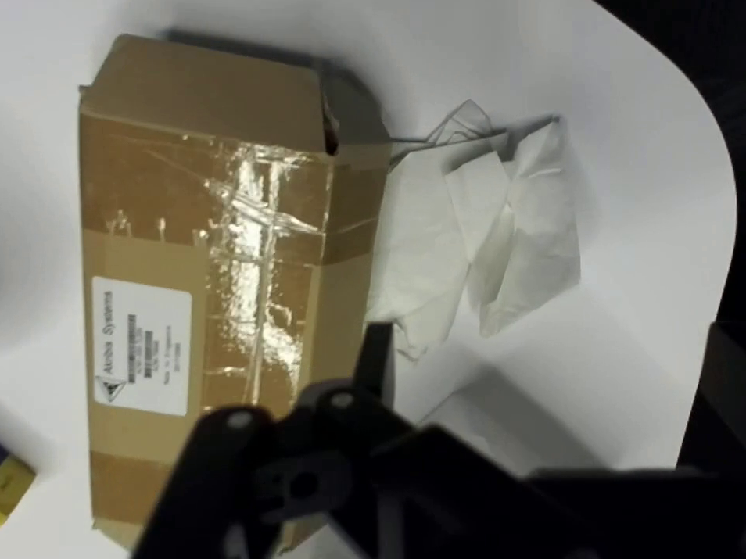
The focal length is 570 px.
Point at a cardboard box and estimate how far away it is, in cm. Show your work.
Location: (231, 212)
Opposite edges: (85, 292), (368, 287)
Apparent size = √((368 − 85)² + (292 − 287)²) = 283 px
Physical size ≈ 14.3 cm
Depth = focal length × physical size ÷ apparent size = 570 × 14.3 ÷ 283 = 28.8 cm
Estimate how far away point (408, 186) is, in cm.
32.9
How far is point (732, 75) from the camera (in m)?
1.142
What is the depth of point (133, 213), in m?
0.276
